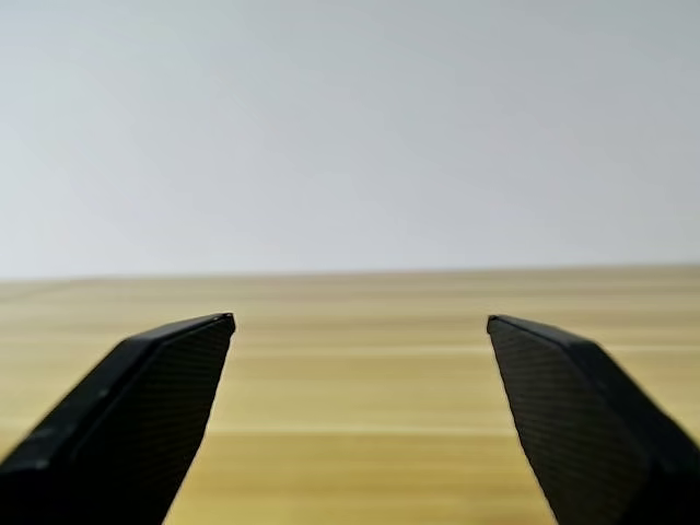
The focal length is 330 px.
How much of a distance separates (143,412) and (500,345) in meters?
0.087

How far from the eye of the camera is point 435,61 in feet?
1.588

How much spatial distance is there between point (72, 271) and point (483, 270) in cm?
75.1

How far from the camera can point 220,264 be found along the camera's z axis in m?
0.596

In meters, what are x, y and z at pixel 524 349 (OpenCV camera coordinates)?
(0.041, 0.016, 0.081)

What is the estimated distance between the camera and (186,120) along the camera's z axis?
20.99 inches

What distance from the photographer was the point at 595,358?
0.211 feet

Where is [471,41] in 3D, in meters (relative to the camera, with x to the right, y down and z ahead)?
(0.167, -0.348, 0.475)

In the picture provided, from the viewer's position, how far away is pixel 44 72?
52.9cm

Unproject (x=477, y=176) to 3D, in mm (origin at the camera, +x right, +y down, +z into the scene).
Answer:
(195, -171, 529)

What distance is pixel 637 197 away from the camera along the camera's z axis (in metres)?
0.520

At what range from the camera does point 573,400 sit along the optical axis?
63 millimetres

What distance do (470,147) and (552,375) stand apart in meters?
0.523

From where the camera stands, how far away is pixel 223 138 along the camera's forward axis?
53.6 cm

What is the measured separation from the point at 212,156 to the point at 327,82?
220 millimetres

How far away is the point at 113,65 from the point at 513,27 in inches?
23.93

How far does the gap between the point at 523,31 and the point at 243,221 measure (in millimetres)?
513

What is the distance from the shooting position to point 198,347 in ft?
0.268
